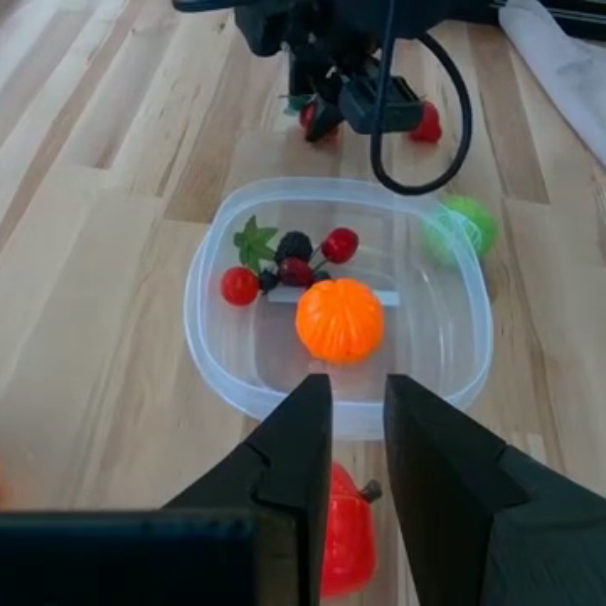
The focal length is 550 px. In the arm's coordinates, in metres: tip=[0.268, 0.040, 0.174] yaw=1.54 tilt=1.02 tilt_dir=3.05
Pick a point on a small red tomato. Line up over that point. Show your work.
Small red tomato: at (239, 285)
Where the gripper would land: (301, 596)
Error right in the picture ≈ -0.042 m
Error up in the picture ≈ 0.172 m
Picture right, in the arm's axes = (cos(yaw), sin(yaw)) = (cos(1.54), sin(1.54)) = (0.031, 1.000)
Picture up, in the arm's axes = (-sin(yaw), cos(yaw)) = (-1.000, 0.031)
Move = error right · picture right + error up · picture up = -0.042 · (0.031, 1.000) + 0.172 · (-1.000, 0.031) = (-0.173, -0.037) m
New position = tip + move = (0.268, 0.040) + (-0.173, -0.037) = (0.095, 0.003) m
Length of the move = √((-0.173)² + (-0.037)²) = 0.177 m
Already lined up (within 0.02 m)? 0.177 ≥ 0.02, so no
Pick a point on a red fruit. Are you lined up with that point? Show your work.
Red fruit: at (297, 271)
Where the gripper would land: (301, 596)
Error right in the picture ≈ -0.007 m
Error up in the picture ≈ 0.186 m
Picture right, in the arm's axes = (cos(yaw), sin(yaw)) = (cos(1.54), sin(1.54)) = (0.031, 1.000)
Picture up, in the arm's axes = (-sin(yaw), cos(yaw)) = (-1.000, 0.031)
Move = error right · picture right + error up · picture up = -0.007 · (0.031, 1.000) + 0.186 · (-1.000, 0.031) = (-0.186, -0.001) m
New position = tip + move = (0.268, 0.040) + (-0.186, -0.001) = (0.082, 0.039) m
Length of the move = √((-0.186)² + (-0.001)²) = 0.186 m
Lined up (within 0.02 m)? 0.186 ≥ 0.02, so no
